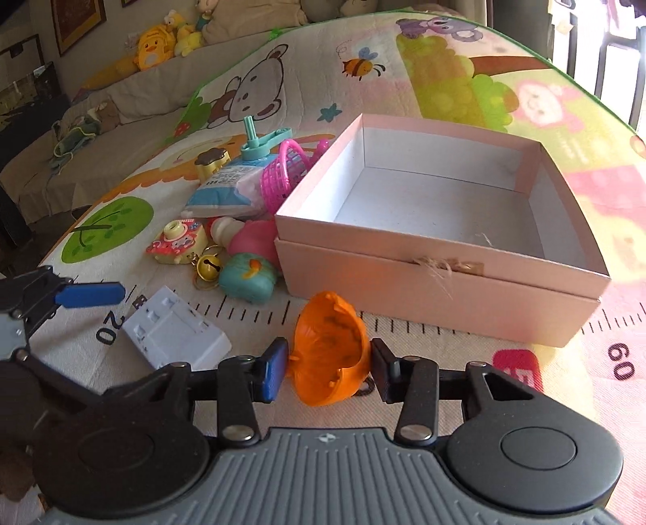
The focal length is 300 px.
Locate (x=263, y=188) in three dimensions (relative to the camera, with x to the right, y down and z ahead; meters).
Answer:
(-0.051, -0.067, 0.228)

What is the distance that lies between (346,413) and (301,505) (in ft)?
0.391

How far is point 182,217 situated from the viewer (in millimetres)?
265

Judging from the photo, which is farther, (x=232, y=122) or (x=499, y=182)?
(x=232, y=122)

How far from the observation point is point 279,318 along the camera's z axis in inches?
7.82

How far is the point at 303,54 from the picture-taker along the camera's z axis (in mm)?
497

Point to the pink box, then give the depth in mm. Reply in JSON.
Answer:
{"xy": [444, 283], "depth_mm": 156}

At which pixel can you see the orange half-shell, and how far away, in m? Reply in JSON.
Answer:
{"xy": [329, 351], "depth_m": 0.123}

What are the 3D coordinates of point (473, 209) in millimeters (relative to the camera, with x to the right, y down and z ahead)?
(138, -60, 258)

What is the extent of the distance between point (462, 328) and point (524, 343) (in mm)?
47

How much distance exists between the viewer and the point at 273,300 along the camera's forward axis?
20.9 cm

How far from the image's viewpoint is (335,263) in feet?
0.571

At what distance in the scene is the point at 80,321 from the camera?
0.683ft

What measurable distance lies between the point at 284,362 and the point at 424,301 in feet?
0.307

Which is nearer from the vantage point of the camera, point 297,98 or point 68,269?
point 68,269

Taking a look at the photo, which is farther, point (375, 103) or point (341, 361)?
point (375, 103)

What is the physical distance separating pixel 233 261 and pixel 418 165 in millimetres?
222

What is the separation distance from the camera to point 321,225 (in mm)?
162

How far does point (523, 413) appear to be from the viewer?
0.055 metres
